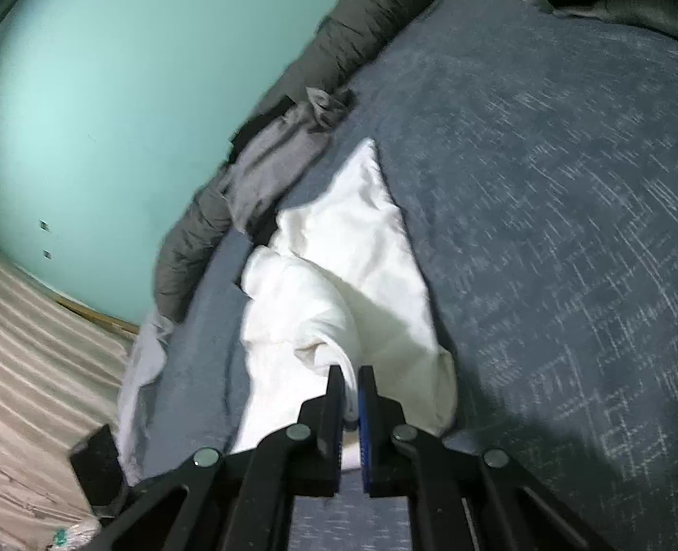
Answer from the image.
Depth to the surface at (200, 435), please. 17.1 inches.
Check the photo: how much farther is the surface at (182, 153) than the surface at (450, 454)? 40.6 inches.
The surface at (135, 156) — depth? 41.9 inches.
